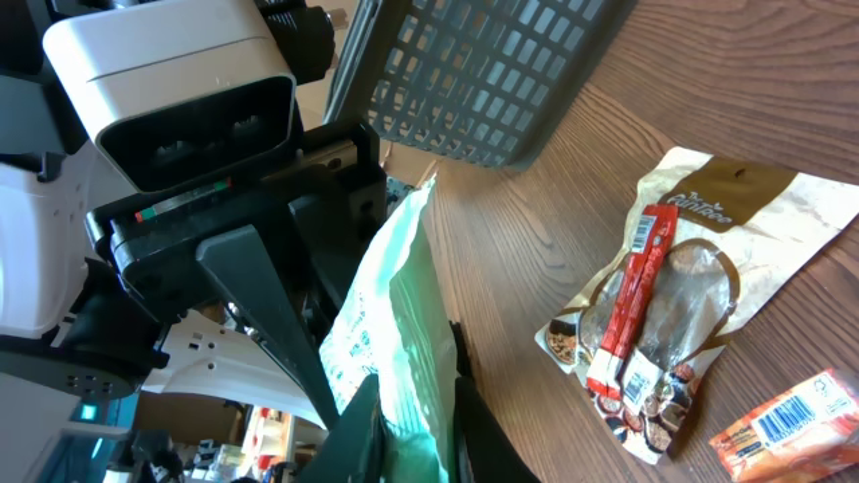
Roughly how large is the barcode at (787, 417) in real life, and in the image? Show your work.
Real size ≈ 2.3 cm
Opposite edges: (765, 433), (806, 405)
Size in pixels = √((806 - 765)² + (433 - 405)²) = 50 px
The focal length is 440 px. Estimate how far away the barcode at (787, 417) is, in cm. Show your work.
Distance = focal length × real size / size in pixels = 440 × 2.3 / 50 = 20.2 cm
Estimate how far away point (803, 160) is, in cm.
28.9
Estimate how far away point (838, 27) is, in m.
0.297
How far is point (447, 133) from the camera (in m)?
0.547
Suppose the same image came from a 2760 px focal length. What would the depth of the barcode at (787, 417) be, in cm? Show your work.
Distance = focal length × real size / size in pixels = 2760 × 2.3 / 50 = 127.0 cm
